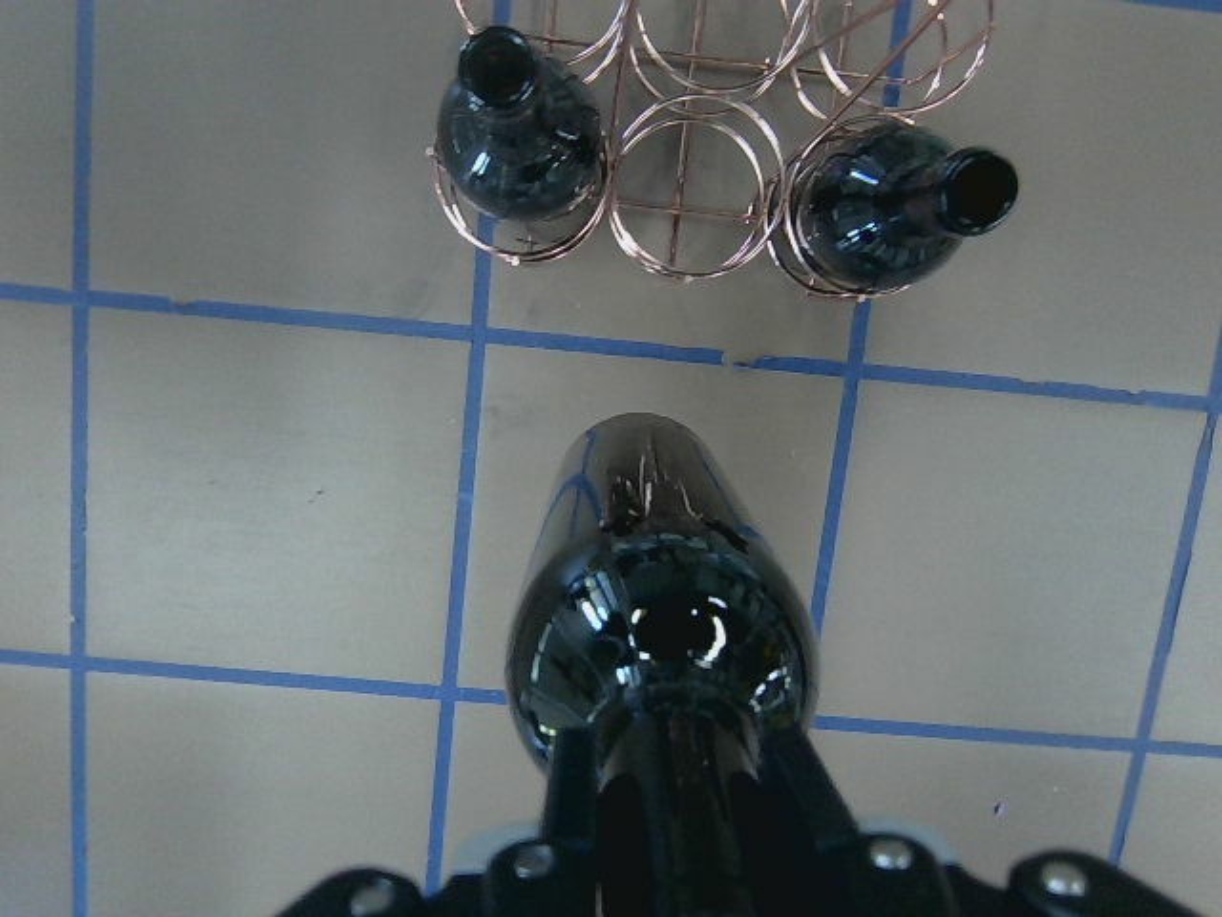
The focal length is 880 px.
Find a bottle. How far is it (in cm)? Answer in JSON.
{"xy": [531, 96], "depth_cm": 28.9}
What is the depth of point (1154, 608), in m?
0.59
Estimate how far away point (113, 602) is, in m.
0.57
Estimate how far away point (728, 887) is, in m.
0.11
